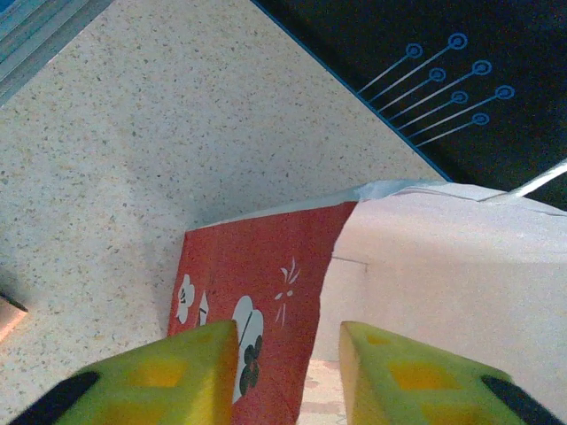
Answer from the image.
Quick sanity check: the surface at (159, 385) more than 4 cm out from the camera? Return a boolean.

True

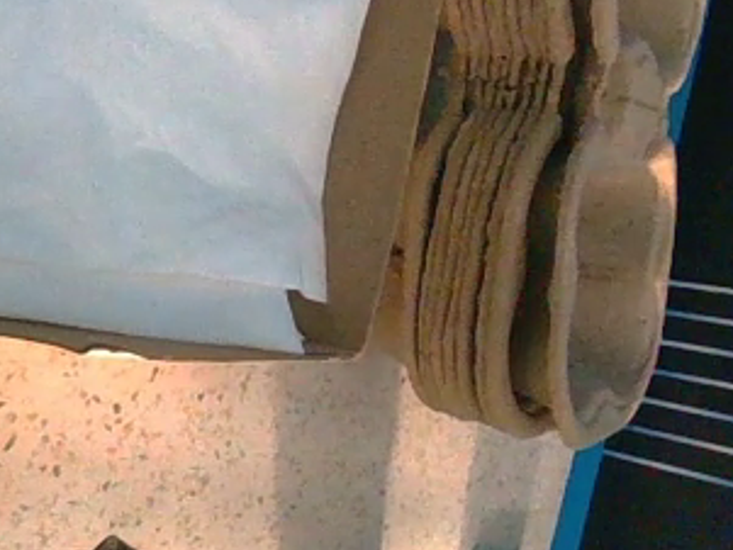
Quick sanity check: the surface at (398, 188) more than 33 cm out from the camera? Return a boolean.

False

